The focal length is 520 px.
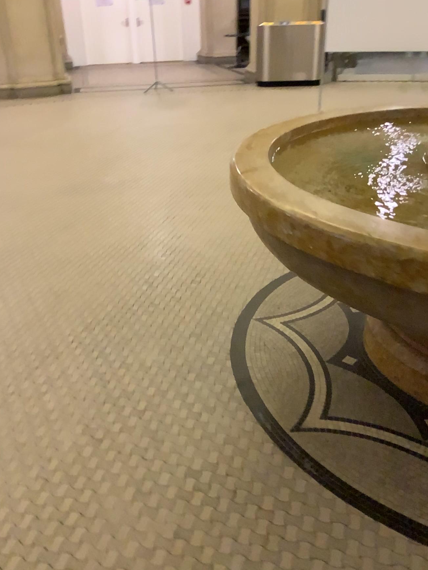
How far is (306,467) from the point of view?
158cm

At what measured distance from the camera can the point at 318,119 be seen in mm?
2288

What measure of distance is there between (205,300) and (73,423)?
0.95 meters

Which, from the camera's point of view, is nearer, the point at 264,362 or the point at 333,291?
the point at 333,291

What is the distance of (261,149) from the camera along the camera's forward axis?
6.22ft

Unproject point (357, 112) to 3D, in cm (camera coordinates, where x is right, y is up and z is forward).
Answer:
(68, 82, 245)

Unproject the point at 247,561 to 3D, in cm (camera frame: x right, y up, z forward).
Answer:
(8, -70, 132)

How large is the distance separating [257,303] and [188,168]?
2529mm

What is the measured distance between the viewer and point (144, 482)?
1.55 meters

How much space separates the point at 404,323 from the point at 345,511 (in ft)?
1.92

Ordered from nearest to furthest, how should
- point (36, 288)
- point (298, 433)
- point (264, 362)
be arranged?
point (298, 433) → point (264, 362) → point (36, 288)

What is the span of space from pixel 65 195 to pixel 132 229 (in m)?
0.96

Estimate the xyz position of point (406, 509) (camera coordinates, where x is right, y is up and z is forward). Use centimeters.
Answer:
(53, -62, 143)

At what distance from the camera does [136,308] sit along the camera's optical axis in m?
2.47

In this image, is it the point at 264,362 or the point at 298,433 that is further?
the point at 264,362

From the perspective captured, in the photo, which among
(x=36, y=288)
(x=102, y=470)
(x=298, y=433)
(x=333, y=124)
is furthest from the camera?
(x=36, y=288)

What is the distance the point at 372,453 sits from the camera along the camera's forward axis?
162 cm

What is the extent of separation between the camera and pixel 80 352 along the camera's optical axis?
2151 millimetres

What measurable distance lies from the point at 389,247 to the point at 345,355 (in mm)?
1069

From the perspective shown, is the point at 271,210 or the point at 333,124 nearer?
the point at 271,210

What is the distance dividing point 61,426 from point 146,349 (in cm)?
51

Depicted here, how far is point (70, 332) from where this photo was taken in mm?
2285

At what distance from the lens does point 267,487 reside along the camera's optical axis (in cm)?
152
